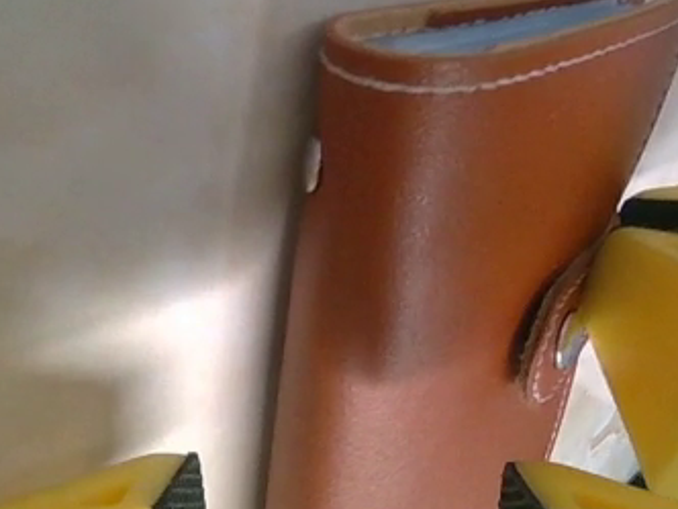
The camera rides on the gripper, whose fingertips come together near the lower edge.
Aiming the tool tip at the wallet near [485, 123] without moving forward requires 1.4 centimeters right and 4.2 centimeters up.
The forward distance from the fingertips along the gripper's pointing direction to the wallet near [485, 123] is 1.3 centimeters.
